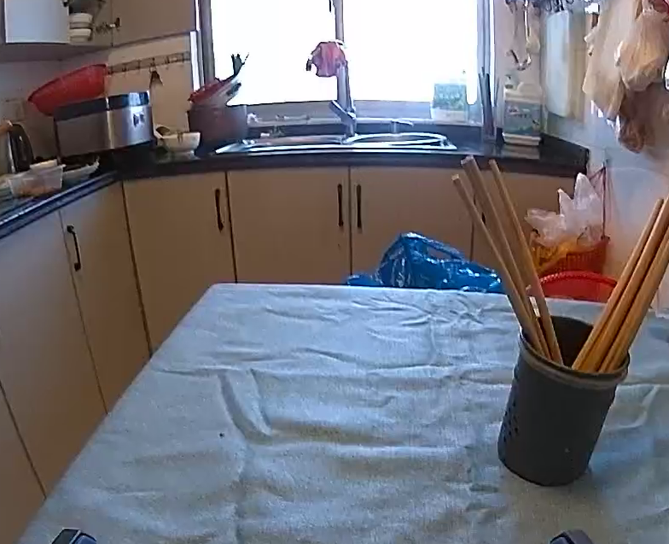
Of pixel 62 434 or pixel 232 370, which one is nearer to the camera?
pixel 232 370

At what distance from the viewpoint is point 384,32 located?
198.7cm

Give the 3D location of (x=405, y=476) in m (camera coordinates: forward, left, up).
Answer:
(0.357, -0.053, -0.146)

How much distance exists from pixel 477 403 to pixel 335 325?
202mm

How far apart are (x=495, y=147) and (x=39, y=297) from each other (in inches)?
58.35

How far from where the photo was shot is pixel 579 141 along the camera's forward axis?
1.51 metres

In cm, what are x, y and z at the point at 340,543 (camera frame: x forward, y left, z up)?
(29.6, -0.5, -16.8)

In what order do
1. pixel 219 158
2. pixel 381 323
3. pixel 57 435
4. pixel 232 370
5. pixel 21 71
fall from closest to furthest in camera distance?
pixel 232 370 → pixel 381 323 → pixel 57 435 → pixel 219 158 → pixel 21 71

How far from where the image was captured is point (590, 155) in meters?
1.43

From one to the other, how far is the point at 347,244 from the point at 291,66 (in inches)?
36.32

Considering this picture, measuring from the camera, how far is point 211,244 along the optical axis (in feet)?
5.47

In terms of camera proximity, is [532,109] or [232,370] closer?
[232,370]

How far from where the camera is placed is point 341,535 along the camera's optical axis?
30.3 cm

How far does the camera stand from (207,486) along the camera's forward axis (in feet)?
1.13

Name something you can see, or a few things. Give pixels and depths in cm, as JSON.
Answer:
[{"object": "table", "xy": [295, 463], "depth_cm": 37.0}, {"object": "dark perforated cylindrical plastic holder", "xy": [560, 412], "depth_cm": 32.0}, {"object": "long wooden chopsticks", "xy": [509, 258], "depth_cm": 33.0}]

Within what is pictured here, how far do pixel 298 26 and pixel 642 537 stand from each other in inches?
84.35

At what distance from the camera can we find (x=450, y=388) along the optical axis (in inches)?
18.36

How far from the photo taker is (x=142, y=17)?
1925 mm
